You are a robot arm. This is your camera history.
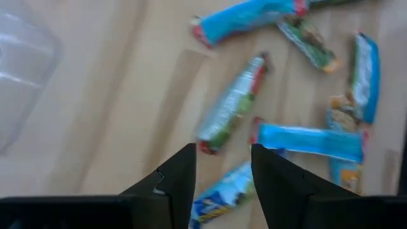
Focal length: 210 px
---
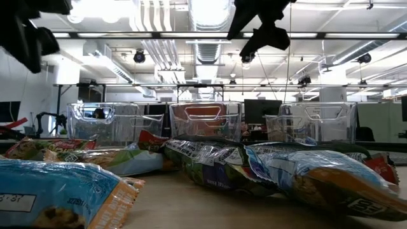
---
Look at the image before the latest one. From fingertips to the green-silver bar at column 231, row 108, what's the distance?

Estimated at 11.2 centimetres.

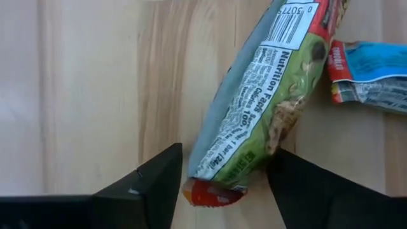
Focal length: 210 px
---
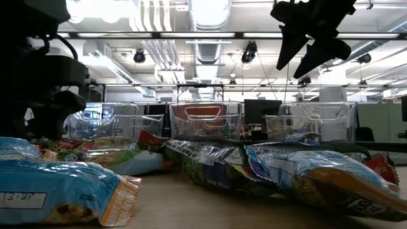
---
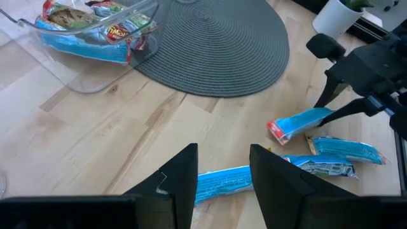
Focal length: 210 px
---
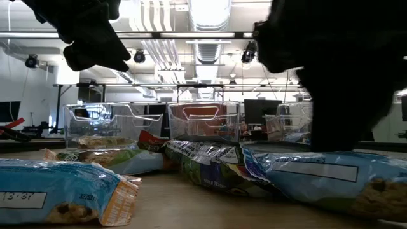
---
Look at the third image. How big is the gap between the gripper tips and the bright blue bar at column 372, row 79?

Around 7.2 centimetres to the bright blue bar at column 372, row 79.

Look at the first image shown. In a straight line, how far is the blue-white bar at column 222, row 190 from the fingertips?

The fingertips are 11.7 centimetres from the blue-white bar at column 222, row 190.

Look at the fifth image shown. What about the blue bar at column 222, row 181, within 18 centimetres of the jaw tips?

yep

